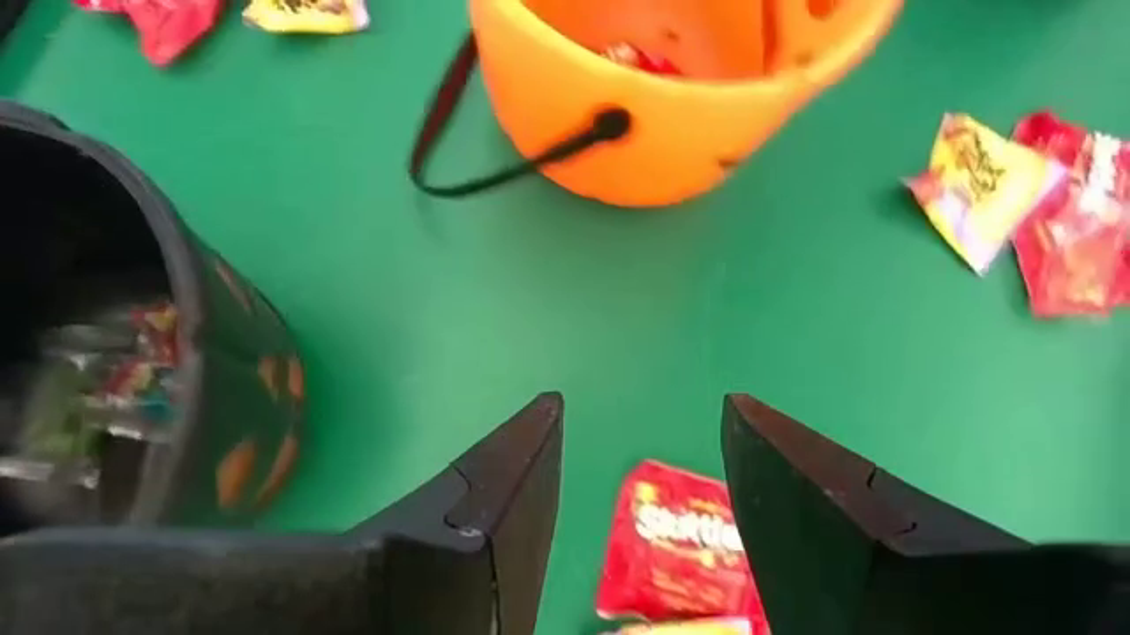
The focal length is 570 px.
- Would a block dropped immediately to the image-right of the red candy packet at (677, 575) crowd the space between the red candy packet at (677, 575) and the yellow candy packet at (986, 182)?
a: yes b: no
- a
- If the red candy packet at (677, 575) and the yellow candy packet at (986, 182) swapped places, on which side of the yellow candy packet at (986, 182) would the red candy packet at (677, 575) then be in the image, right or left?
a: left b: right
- b
